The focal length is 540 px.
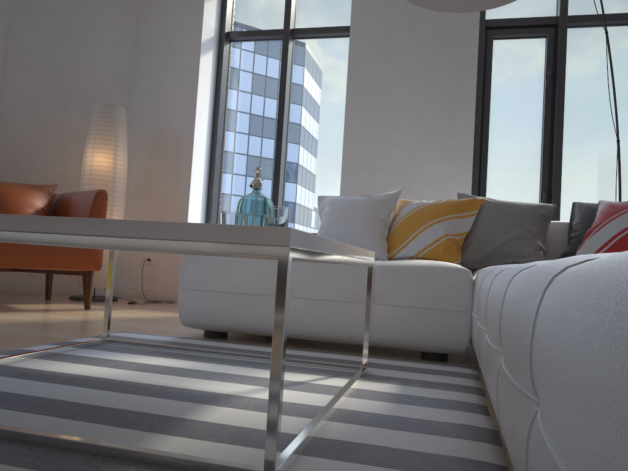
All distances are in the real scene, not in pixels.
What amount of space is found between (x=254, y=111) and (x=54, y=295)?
2.34 m

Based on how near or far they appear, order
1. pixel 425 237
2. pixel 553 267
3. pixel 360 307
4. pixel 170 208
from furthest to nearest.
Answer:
pixel 170 208
pixel 425 237
pixel 360 307
pixel 553 267

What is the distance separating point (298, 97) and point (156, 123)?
1276 millimetres

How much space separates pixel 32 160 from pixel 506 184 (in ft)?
12.7

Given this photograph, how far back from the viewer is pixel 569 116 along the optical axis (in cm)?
437

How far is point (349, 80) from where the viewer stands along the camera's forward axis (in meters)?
4.35

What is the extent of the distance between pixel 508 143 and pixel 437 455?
12.5ft

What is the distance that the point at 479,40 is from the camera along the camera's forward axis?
4.46m

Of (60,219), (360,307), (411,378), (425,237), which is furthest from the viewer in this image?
(425,237)

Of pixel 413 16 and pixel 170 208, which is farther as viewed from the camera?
pixel 170 208

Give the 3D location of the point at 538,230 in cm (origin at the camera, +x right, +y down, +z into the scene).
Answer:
(120, -3, 291)

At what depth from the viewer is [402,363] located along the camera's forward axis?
2183 millimetres

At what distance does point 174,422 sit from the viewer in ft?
3.99

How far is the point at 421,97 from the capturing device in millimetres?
4203

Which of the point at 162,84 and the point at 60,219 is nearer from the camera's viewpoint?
the point at 60,219

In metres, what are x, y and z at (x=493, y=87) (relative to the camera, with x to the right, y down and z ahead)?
(1.50, -1.23, 4.53)

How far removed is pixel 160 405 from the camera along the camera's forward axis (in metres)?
1.34

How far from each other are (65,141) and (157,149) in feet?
2.43

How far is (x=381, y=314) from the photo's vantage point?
234 cm

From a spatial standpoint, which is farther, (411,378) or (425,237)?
(425,237)

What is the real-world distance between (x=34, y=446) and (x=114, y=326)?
1.88 meters

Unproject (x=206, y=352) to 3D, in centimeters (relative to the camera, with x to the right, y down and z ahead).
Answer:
(-42, 45, 210)

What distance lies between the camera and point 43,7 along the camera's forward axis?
448cm
